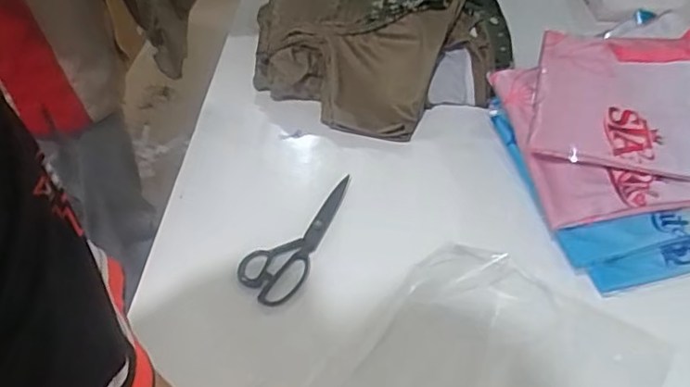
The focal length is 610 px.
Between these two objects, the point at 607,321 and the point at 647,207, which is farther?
the point at 647,207

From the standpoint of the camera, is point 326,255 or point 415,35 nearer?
point 326,255

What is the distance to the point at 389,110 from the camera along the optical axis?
0.913 m

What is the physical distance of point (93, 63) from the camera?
1.070 m

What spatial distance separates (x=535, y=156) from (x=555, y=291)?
17.1cm

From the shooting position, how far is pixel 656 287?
0.672 meters

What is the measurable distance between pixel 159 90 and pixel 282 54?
5.459 ft

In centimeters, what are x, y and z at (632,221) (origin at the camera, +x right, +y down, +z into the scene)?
(33.2, 3.3, 70.3)

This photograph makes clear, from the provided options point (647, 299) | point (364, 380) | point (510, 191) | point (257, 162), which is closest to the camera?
point (364, 380)

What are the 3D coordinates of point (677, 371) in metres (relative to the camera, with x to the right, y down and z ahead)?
(0.329, 0.177, 0.604)

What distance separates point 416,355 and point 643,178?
0.352 m

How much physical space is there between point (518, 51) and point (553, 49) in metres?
0.395

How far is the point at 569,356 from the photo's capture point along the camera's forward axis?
61.2 cm

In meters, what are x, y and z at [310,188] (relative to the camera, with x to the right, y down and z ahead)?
(-0.049, -0.007, 0.852)

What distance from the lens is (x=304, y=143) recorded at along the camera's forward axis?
0.909 meters

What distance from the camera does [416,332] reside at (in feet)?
2.048

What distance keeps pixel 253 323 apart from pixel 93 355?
1.249 ft

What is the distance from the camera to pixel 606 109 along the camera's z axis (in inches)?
29.80

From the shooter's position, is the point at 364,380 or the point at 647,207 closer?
the point at 364,380

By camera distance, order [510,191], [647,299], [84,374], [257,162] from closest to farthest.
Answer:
[84,374], [647,299], [510,191], [257,162]

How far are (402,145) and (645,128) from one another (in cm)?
31.4

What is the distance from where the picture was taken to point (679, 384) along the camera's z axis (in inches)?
23.53

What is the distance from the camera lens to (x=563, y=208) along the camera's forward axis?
723 mm
